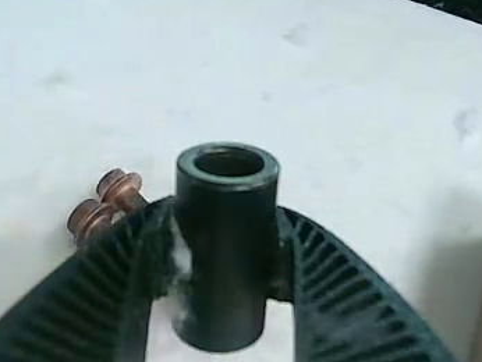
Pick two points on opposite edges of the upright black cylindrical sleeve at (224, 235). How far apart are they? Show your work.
True size ≈ 4.3 cm
Endpoints: (220, 352), (229, 142)
Apparent size = √((229 − 220)² + (352 − 142)²) = 210 px
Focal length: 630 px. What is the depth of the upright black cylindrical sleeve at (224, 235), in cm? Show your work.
Distance from the camera = focal length × true size ÷ apparent size = 630 × 4.3 ÷ 210 = 12.9 cm
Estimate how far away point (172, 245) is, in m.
0.124
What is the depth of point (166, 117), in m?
0.314
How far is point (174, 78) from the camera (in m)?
0.340
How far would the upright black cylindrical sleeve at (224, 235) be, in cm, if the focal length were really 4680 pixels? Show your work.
Distance from the camera = focal length × true size ÷ apparent size = 4680 × 4.3 ÷ 210 = 95.8 cm
